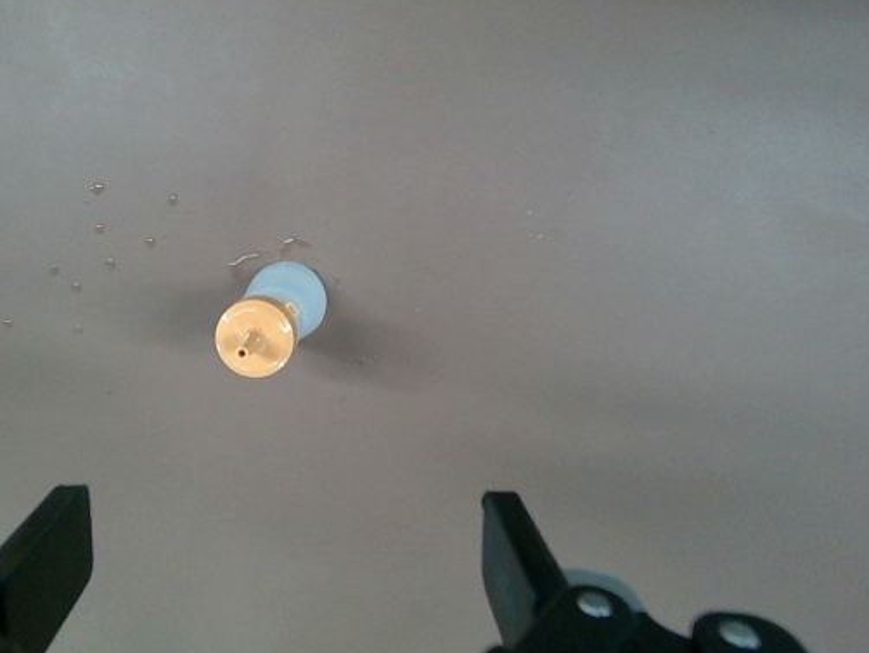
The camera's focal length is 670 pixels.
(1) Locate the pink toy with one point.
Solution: I don't see a pink toy.
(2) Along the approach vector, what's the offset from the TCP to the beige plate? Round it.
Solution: I can't answer that: there isn't a beige plate in the photo.
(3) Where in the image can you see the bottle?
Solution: (270, 319)
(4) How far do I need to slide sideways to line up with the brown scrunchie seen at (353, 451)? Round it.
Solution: This image doesn't seem to have a brown scrunchie in it.
